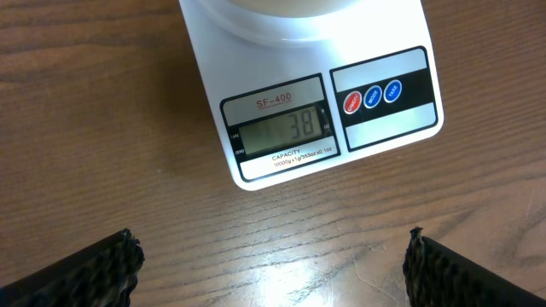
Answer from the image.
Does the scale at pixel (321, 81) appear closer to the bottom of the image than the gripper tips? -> No.
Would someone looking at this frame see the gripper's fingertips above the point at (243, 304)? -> Yes.
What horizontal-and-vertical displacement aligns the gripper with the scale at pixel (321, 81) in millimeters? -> Right 30mm / up 36mm.
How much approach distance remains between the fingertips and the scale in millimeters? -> 108mm.
